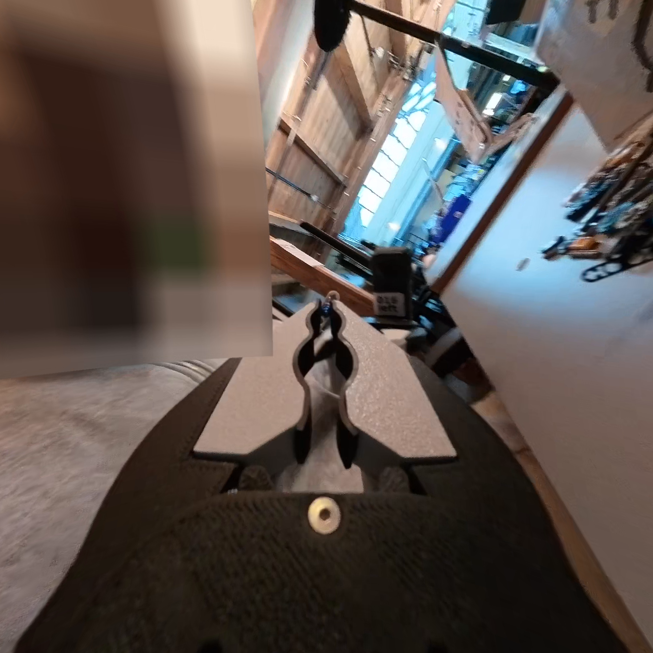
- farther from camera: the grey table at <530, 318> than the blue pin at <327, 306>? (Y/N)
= Y.
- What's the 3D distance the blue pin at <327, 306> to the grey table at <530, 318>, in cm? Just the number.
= 19.4
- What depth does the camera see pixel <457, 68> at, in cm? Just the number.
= 451.9
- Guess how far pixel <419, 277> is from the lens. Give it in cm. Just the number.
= 190.3
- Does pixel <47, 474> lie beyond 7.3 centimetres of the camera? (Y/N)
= Y.
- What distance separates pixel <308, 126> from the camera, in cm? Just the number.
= 434.0
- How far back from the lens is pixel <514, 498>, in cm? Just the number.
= 5.6
